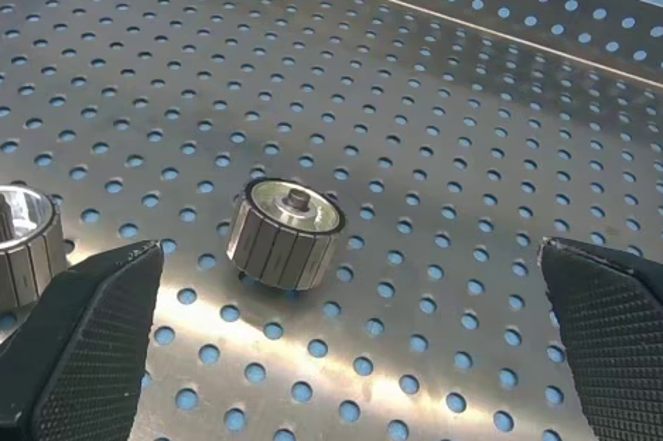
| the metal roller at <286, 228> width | 0.035 m |
